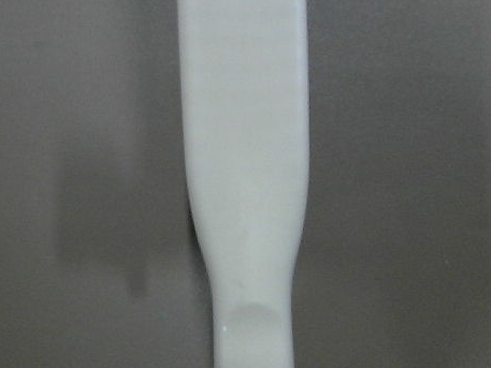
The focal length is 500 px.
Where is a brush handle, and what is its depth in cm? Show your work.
Pixel: (243, 30)
Edge pixels: (183, 134), (307, 130)
Size in pixels = √((307 − 183)² + (134 − 130)²) = 124 px
True size ≈ 4.6 cm
Distance = focal length × true size / size in pixels = 500 × 4.6 / 124 = 18.5 cm
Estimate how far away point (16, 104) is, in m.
0.210
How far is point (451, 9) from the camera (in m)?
0.200
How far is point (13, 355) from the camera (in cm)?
21.1
